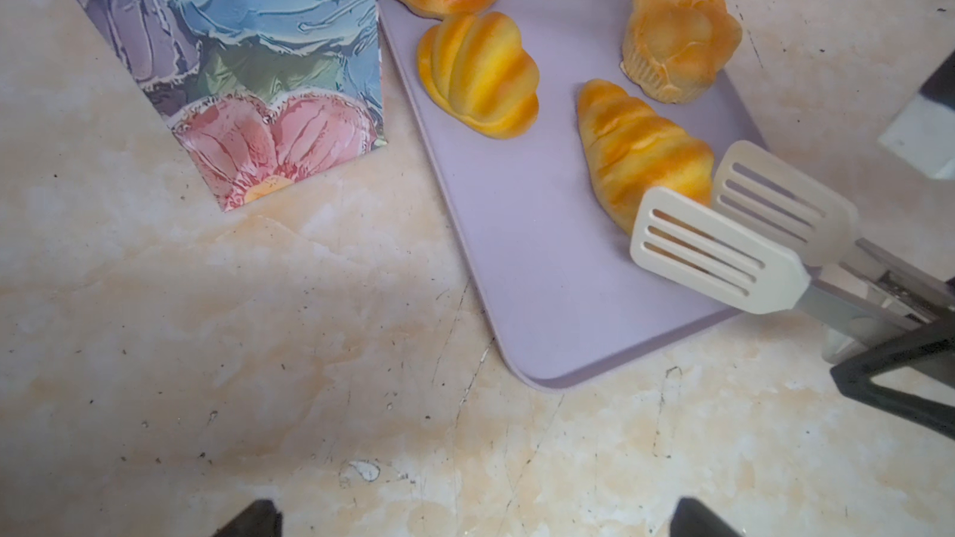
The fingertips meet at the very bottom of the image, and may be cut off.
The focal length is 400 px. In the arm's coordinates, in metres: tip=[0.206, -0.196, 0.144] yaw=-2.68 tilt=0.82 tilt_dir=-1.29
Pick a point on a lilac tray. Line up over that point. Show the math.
Lilac tray: pixel (582, 312)
Where the gripper would land: (424, 481)
Gap right in the image ≈ 0.100 m
Gap up in the image ≈ 0.094 m
Image right, in the arm's axes = (cos(yaw), sin(yaw)) = (cos(-2.68), sin(-2.68)) = (-0.895, -0.445)
Image up, in the arm's axes = (-sin(yaw), cos(yaw)) = (0.445, -0.895)
Move = gap right × image right + gap up × image up = 0.100 × (-0.895, -0.445) + 0.094 × (0.445, -0.895) = (-0.048, -0.129) m
Goal = tip + move = (0.206, -0.196) + (-0.048, -0.129) = (0.158, -0.325) m
Length of the move = √((-0.048)² + (-0.129)²) = 0.138 m
Already lined up (within 0.02 m)? 0.138 ≥ 0.02, so no
